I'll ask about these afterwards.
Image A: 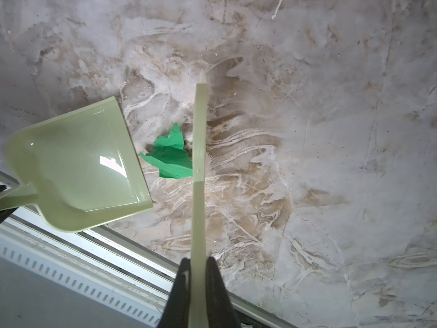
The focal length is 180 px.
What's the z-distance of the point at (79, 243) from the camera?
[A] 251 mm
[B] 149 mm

[A] 251 mm

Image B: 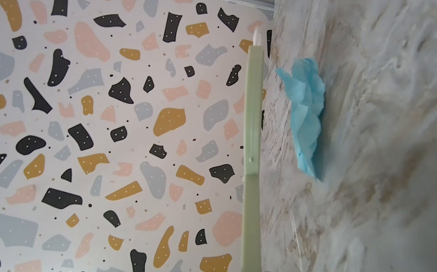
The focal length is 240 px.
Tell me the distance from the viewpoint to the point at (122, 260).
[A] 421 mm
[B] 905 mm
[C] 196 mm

[A] 421 mm

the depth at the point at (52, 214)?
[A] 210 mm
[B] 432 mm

[B] 432 mm

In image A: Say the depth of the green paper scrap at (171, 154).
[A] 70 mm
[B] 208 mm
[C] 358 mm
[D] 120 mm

[B] 208 mm

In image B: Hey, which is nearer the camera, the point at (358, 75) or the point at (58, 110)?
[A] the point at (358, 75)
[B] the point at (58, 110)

[A] the point at (358, 75)

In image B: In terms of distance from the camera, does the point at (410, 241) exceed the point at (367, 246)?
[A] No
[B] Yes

[A] No

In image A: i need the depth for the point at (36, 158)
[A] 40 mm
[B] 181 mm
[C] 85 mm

[B] 181 mm

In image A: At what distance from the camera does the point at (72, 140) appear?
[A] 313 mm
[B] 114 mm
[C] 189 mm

[C] 189 mm

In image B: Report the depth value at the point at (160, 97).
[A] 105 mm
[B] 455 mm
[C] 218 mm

[B] 455 mm

